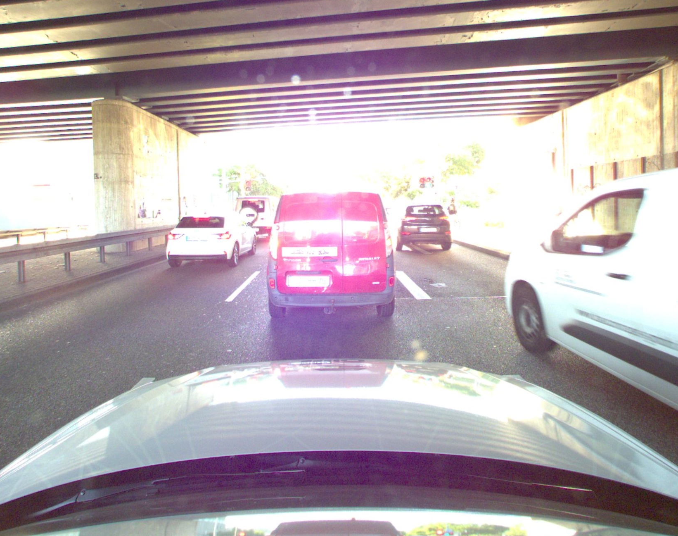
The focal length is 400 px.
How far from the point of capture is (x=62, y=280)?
25.4 feet

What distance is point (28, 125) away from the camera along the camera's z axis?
16.1m

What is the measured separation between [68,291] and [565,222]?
26.3 ft

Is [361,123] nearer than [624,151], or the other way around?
[624,151]

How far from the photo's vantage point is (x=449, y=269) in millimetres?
9635

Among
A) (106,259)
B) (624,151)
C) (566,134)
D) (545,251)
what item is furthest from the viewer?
(566,134)

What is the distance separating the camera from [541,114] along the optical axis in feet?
56.4

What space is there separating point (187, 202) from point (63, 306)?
11.5 meters

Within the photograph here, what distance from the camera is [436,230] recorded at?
41.9ft

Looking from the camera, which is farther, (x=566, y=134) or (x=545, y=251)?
(x=566, y=134)

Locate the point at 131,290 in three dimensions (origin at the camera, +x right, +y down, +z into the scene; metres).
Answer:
(-3.87, 0.39, 7.48)

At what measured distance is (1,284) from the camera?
24.3 ft

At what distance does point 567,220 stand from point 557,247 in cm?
33

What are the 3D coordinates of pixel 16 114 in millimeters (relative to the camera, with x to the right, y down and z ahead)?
(-12184, -5678, 14025)

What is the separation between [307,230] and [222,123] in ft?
45.5

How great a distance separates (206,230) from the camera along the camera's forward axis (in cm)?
981

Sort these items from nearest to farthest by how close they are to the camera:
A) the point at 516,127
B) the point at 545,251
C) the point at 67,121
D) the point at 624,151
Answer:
the point at 545,251 < the point at 624,151 < the point at 67,121 < the point at 516,127

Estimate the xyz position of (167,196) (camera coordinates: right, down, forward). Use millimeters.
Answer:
(-6692, -2759, 15151)

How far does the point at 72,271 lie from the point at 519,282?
29.2 ft

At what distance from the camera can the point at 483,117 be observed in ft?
57.1

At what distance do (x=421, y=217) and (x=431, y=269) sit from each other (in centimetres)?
344

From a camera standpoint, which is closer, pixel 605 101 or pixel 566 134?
pixel 605 101

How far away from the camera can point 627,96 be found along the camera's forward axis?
11040mm
